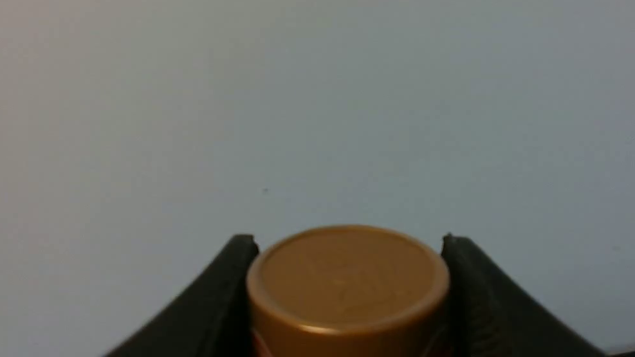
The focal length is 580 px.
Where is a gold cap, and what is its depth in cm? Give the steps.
Location: (347, 285)
Edges: (248, 291), (448, 291)
Size in pixels = 448 − 248 = 200 px
Real size ≈ 3.2 cm
Distance = focal length × real size / size in pixels = 580 × 3.2 / 200 = 9.3 cm
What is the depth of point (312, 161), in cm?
33.0
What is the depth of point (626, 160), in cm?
36.6
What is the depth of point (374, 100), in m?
0.326
